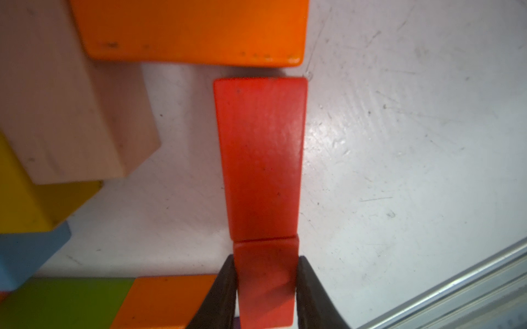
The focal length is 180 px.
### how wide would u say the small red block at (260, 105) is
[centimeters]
2.8 centimeters

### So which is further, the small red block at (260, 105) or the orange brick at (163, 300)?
the orange brick

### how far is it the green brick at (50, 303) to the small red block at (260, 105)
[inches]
6.1 inches

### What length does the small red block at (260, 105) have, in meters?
0.058 meters

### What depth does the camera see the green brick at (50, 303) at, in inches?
4.0 inches

